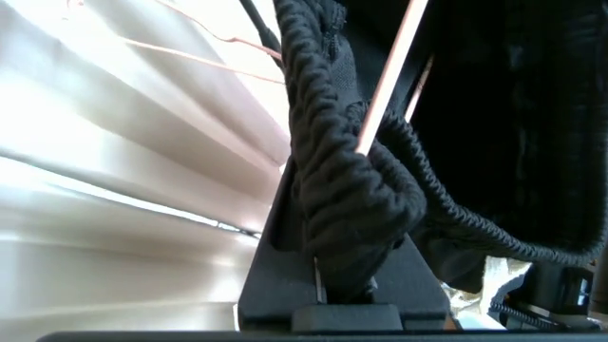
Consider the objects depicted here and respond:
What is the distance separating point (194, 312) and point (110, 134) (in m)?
0.553

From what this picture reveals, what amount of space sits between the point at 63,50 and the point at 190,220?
46.7 centimetres

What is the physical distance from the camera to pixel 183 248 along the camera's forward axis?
0.873 meters

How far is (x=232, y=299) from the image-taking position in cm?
104.1

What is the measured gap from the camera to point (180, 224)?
78.9 cm

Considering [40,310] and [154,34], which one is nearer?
[40,310]

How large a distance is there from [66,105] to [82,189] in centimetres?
14.6

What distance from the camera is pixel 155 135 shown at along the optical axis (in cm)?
71.5

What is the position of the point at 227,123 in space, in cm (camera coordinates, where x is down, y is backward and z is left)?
(-15.6, -100.3, 23.6)

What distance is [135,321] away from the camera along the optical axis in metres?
0.724

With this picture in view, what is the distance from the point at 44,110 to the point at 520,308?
3.782ft

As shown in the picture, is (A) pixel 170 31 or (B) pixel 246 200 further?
(B) pixel 246 200

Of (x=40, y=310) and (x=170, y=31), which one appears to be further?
(x=170, y=31)

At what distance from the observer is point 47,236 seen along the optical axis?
1.826ft

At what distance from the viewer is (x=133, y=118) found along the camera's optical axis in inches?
25.35

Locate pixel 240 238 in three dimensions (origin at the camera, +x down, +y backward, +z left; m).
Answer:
(0.221, -1.033, 0.199)

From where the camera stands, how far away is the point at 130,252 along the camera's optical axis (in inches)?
28.96

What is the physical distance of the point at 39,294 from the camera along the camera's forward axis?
0.520 metres

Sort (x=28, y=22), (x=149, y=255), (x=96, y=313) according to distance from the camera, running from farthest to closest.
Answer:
1. (x=149, y=255)
2. (x=96, y=313)
3. (x=28, y=22)

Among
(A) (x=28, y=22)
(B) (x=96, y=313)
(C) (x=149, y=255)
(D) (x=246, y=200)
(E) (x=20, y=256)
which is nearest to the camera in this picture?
(A) (x=28, y=22)

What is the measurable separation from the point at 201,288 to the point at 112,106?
1.907 feet

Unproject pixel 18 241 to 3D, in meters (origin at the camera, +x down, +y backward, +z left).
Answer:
(0.116, -0.515, 0.471)

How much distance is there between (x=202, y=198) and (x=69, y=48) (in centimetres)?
46.4
